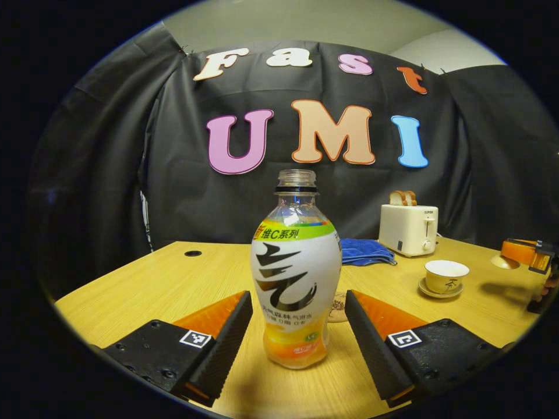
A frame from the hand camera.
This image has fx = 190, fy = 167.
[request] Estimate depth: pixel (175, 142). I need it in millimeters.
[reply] about 714 mm
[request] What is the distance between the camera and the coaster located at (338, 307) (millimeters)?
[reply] about 241 mm
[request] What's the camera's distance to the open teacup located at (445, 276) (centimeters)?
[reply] about 18.7 cm
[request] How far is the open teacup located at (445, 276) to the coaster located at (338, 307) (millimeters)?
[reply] about 186 mm
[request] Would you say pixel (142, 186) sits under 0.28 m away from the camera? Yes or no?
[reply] no
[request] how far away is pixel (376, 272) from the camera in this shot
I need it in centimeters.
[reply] about 37.7 cm
